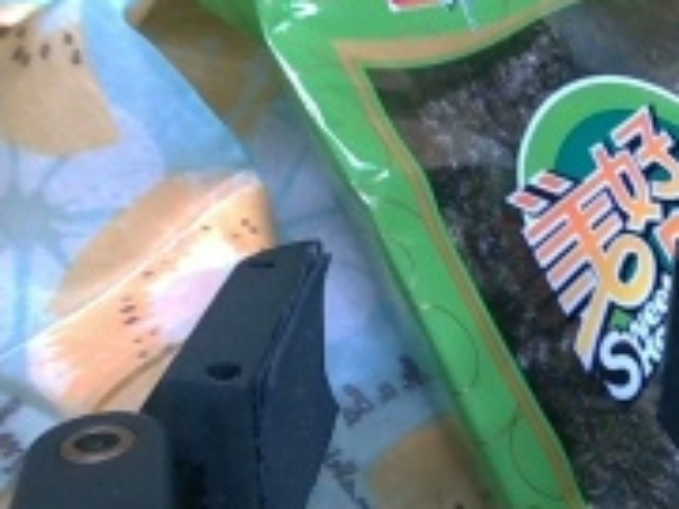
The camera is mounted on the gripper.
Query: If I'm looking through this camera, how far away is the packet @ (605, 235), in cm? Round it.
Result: 12 cm
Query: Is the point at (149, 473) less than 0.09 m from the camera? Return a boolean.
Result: true
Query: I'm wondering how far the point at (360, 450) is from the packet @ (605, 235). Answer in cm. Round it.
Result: 5 cm
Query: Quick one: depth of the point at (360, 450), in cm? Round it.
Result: 12 cm
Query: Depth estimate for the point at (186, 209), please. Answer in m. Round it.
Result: 0.11 m
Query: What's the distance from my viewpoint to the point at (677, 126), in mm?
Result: 133 mm
